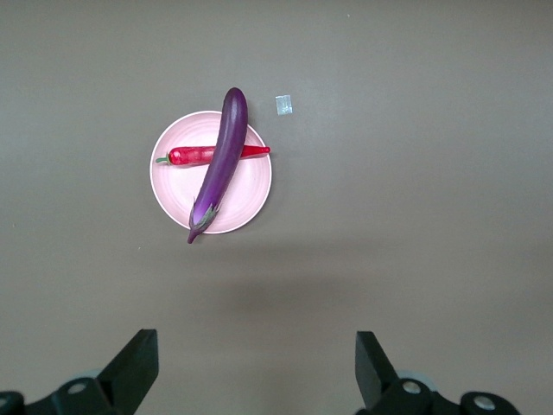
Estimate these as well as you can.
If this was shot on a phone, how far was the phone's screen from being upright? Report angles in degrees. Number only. 84
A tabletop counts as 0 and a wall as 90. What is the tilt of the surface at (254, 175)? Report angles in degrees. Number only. 17
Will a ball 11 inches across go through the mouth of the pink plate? nope
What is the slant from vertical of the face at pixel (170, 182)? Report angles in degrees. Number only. 71
